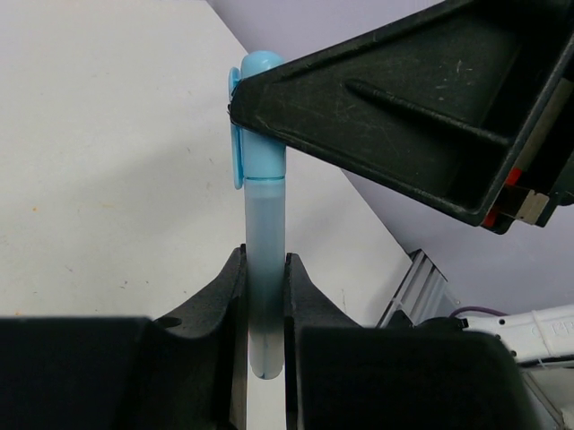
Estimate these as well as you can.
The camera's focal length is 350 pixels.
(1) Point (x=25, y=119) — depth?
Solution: 399mm
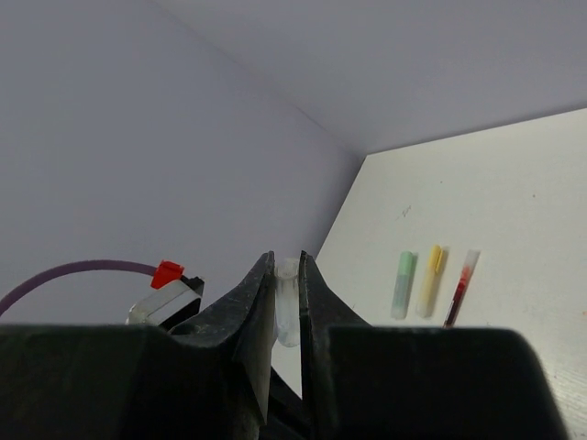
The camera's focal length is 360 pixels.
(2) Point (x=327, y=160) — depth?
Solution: 976mm
